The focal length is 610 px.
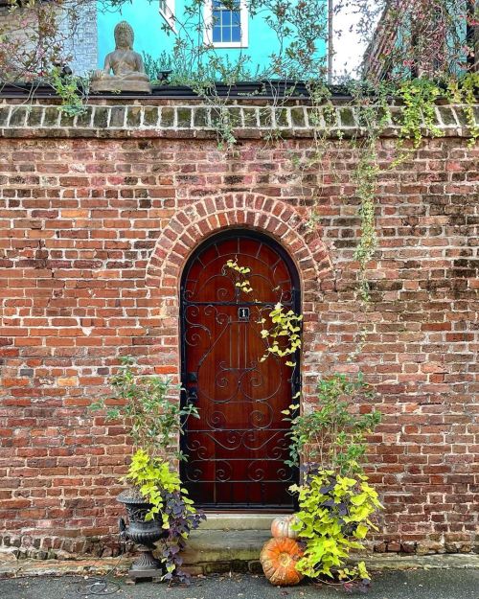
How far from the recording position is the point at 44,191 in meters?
5.00

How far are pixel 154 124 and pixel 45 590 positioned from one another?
370cm

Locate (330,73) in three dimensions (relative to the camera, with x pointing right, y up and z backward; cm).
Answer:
(83, 208, -556)

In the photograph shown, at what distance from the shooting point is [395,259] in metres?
5.07

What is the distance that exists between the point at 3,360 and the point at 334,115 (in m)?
3.44

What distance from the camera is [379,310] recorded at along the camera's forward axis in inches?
199

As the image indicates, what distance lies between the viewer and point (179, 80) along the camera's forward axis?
5.31 meters

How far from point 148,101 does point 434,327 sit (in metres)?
3.08

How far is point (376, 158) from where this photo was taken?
200 inches

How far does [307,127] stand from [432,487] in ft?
10.4

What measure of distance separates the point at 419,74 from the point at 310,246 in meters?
2.05

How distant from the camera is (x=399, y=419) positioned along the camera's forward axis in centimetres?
506

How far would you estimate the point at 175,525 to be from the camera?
4574 mm

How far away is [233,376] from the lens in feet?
17.4

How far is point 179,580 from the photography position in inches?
181

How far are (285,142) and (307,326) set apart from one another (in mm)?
1546

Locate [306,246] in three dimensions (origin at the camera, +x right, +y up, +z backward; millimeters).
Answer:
(553, 438, -5031)

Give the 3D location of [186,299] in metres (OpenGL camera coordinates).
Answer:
(-0.46, 0.00, -5.22)
